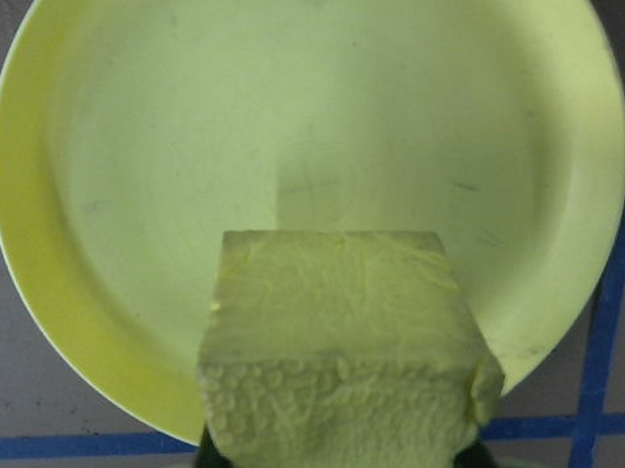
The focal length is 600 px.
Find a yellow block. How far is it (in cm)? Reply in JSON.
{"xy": [343, 383], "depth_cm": 11.7}
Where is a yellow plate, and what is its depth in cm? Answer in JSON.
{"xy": [310, 89], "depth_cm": 18.3}
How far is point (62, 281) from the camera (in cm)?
19.0
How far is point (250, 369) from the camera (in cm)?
11.7
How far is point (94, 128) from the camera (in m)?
0.183
